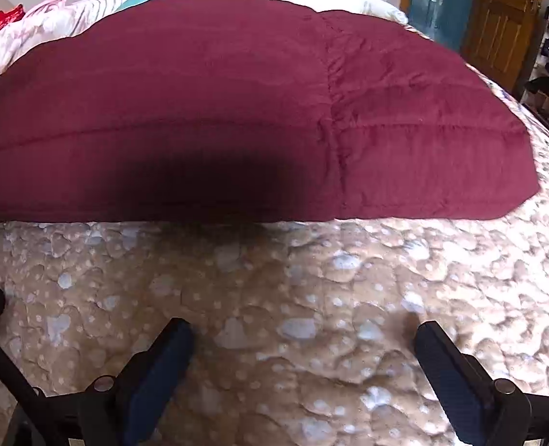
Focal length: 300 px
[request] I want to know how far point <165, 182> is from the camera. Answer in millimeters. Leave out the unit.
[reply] 116
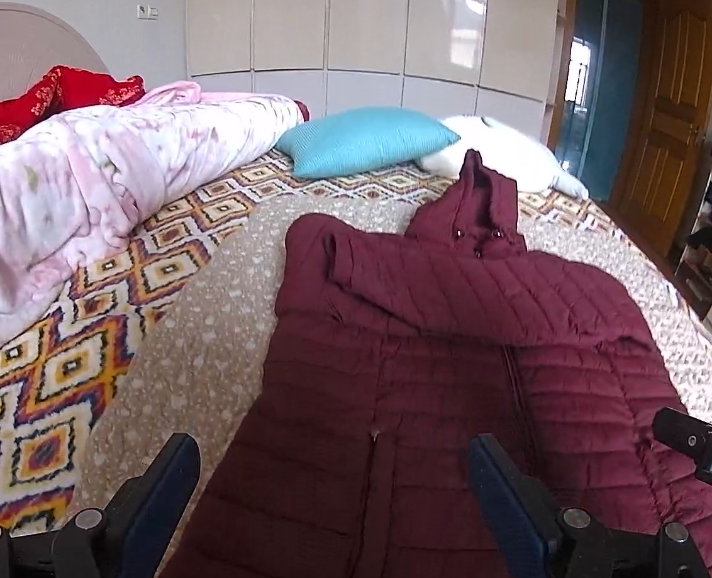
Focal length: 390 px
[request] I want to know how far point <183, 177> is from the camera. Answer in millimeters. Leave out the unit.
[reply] 748
